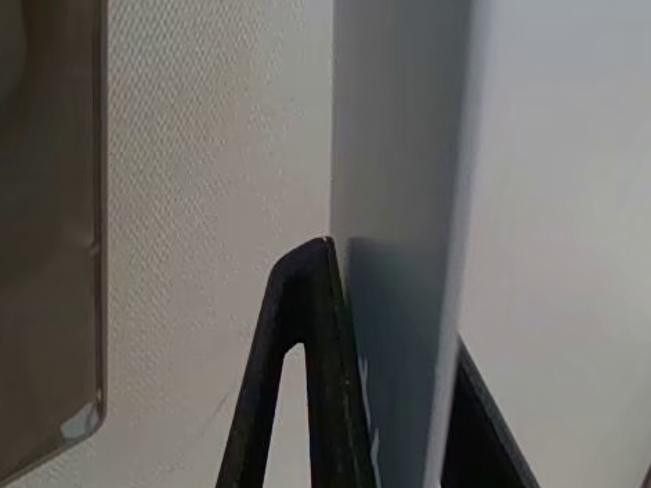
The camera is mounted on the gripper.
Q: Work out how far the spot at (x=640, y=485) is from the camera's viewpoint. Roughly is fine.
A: 103 cm
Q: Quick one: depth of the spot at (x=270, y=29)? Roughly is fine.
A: 22 cm
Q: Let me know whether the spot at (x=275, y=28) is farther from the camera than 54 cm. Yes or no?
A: No
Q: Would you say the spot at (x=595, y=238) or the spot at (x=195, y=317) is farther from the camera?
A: The spot at (x=595, y=238)
